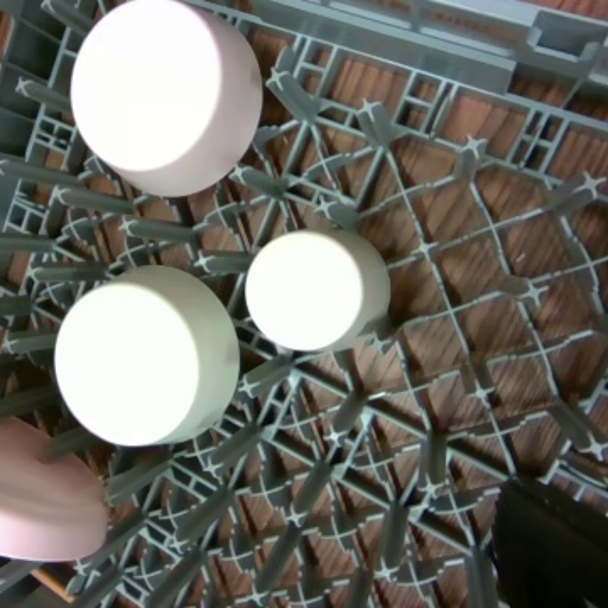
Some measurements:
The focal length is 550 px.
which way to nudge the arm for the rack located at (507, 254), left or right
right
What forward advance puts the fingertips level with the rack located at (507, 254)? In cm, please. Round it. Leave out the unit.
24
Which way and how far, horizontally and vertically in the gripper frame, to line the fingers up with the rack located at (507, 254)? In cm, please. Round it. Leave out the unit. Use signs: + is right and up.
(16, -4)
